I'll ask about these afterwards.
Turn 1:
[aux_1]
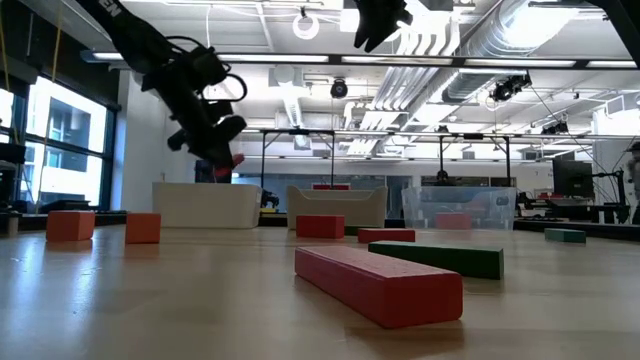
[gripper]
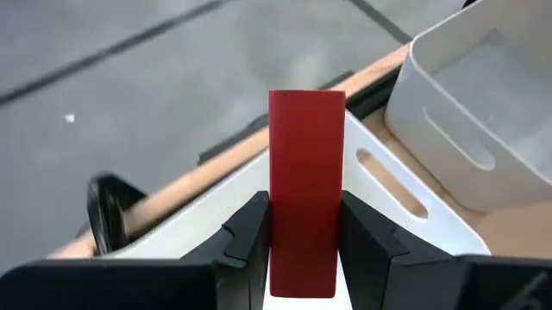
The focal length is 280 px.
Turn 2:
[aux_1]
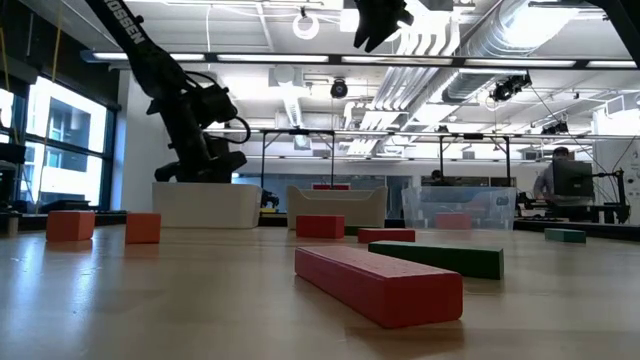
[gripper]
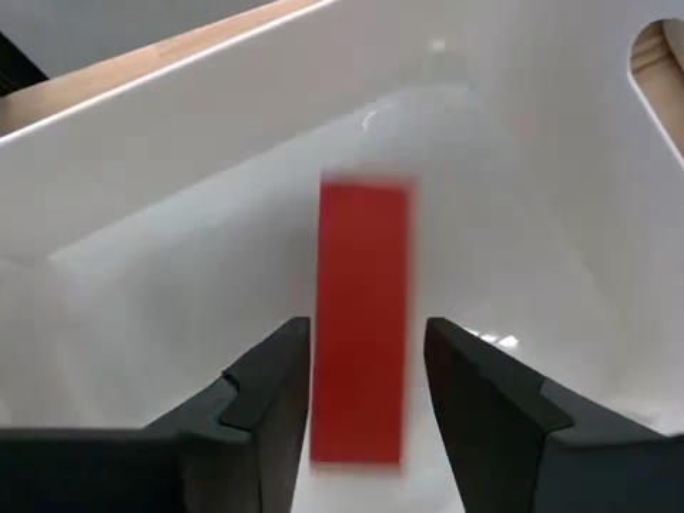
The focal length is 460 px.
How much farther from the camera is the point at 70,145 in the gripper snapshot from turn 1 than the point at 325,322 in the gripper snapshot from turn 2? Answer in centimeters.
114.9
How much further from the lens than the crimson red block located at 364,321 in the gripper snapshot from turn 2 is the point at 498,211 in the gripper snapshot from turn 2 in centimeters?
5.0
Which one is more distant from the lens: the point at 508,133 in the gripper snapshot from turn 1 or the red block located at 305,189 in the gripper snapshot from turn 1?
point at 508,133 in the gripper snapshot from turn 1
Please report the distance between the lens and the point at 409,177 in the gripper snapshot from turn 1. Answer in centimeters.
15.5
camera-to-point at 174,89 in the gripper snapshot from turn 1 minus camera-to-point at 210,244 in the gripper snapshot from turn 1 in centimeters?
129.5
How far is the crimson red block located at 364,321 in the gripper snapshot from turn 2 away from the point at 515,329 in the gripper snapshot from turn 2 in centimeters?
6.8
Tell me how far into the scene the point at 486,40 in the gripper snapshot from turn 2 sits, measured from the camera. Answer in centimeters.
13.7
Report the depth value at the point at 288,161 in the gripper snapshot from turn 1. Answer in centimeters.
10.7
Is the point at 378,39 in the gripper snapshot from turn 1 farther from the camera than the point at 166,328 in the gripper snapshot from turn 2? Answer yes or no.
Yes
